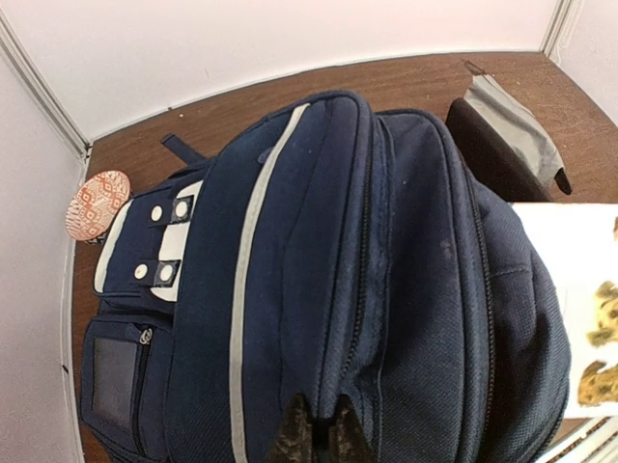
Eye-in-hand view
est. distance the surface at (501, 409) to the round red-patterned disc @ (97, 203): 0.521 m
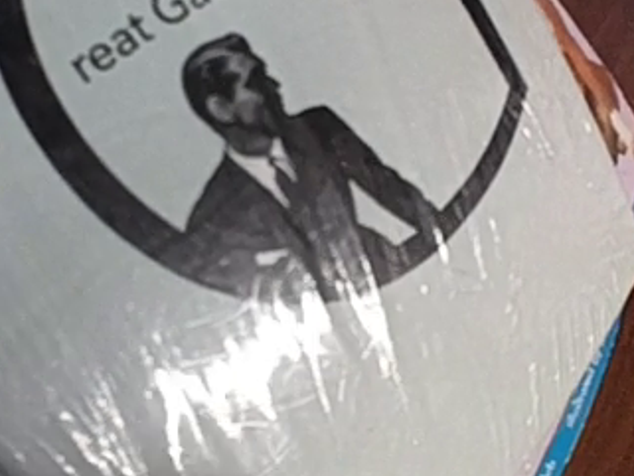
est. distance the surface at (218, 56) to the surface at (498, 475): 0.098 m
